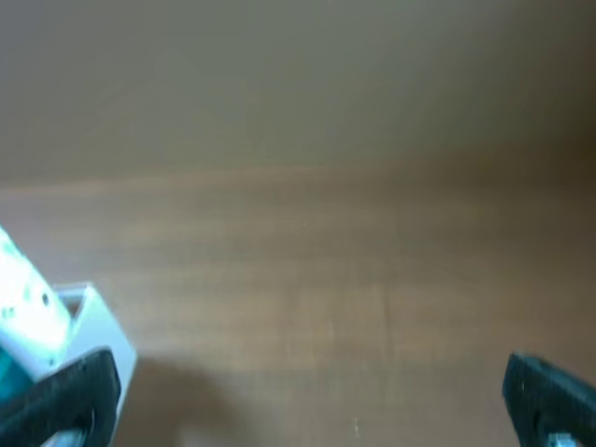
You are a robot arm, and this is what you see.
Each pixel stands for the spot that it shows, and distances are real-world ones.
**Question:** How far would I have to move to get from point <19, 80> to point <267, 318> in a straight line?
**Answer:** 0.519 meters.

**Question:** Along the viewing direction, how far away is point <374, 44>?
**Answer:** 0.559 meters.

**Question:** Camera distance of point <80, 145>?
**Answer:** 0.676 meters.

